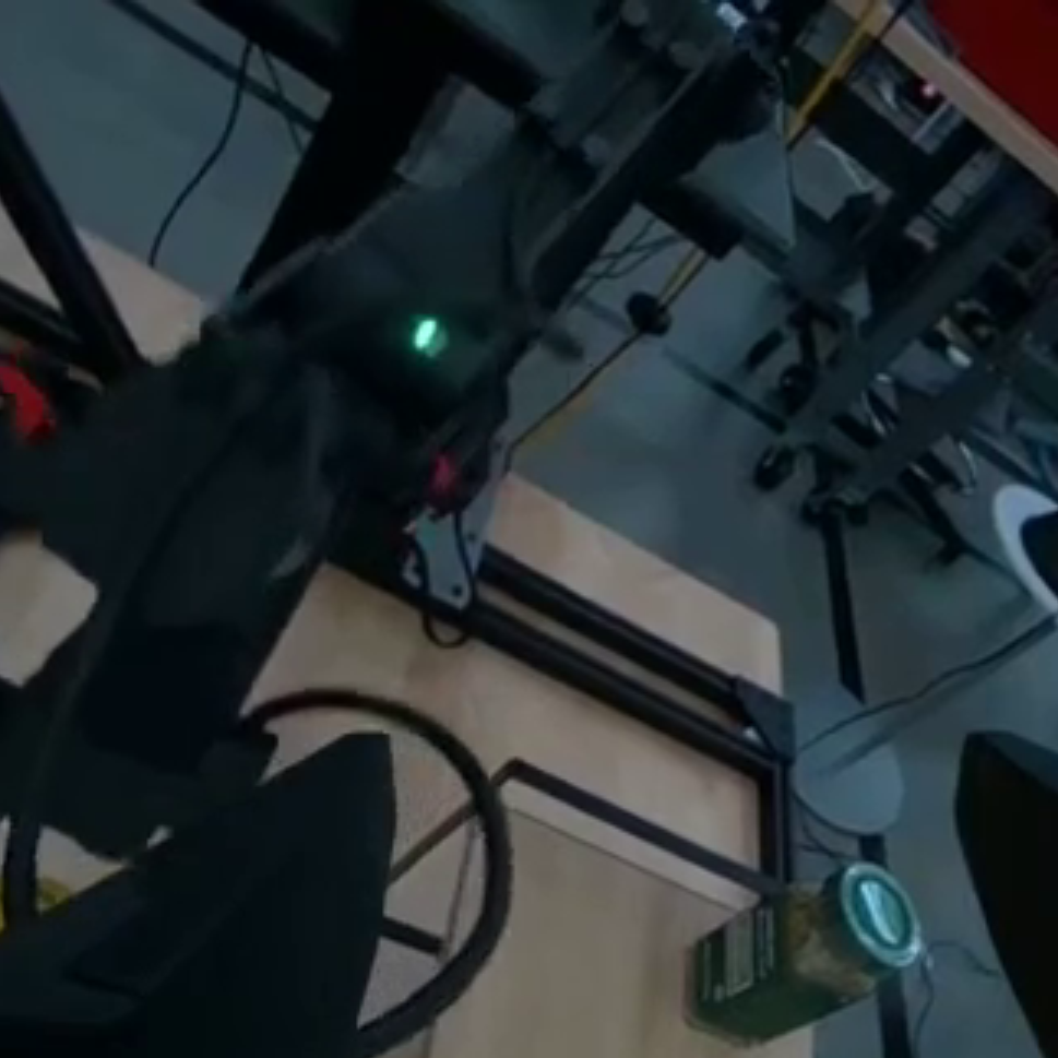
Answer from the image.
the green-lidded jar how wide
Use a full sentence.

The green-lidded jar measures 51 mm across.

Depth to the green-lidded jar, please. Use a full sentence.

In this image, the depth of the green-lidded jar is roughly 438 mm.

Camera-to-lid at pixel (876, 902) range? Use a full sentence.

From the viewpoint of this photo, the lid at pixel (876, 902) is 435 mm away.

